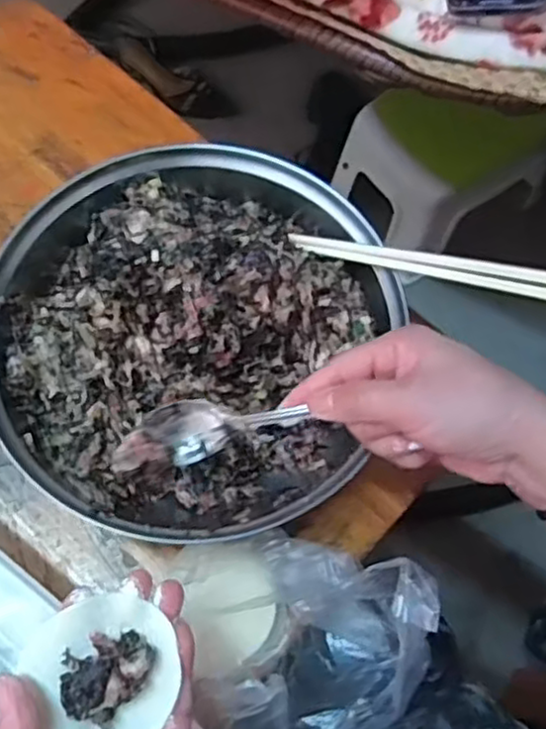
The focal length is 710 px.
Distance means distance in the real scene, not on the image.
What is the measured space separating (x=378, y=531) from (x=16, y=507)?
0.252m

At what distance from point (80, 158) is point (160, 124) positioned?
7.6 cm

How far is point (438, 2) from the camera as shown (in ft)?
1.883

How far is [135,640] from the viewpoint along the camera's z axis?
327 millimetres

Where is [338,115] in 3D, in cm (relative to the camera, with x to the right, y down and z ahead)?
(11.3, -43.2, 122.1)

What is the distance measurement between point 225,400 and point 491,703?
0.278 m

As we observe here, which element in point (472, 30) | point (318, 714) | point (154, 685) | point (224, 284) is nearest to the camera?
point (154, 685)

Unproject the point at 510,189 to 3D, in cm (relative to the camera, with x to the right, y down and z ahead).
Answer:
(40.4, -29.8, 121.1)

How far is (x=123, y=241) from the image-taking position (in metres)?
0.477

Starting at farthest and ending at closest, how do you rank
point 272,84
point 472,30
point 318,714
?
1. point 272,84
2. point 472,30
3. point 318,714

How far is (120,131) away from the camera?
60.3 centimetres

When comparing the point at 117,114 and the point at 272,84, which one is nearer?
the point at 117,114

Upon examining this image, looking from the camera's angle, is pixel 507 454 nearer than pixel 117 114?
Yes

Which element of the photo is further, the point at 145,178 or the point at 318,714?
the point at 145,178

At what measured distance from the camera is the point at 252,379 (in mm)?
483

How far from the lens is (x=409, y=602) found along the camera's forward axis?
0.372 metres

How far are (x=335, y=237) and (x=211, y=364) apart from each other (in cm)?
13.1

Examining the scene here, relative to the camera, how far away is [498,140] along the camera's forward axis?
46.71 inches

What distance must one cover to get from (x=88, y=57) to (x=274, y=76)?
650 millimetres

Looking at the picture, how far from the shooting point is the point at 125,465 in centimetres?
40.4

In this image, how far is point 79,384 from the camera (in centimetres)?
46.3

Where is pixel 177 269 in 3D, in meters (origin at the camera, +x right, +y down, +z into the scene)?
(-0.064, -0.064, 0.473)

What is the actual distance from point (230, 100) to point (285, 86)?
0.105 m
